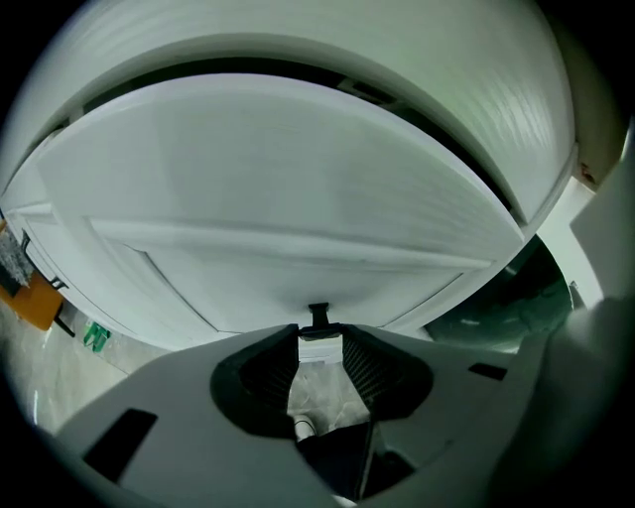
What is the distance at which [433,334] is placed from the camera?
0.61m

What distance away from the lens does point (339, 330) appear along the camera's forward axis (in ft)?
0.31

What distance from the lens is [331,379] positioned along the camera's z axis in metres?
0.46

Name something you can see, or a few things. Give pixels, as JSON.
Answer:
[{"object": "white slab", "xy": [327, 50]}]
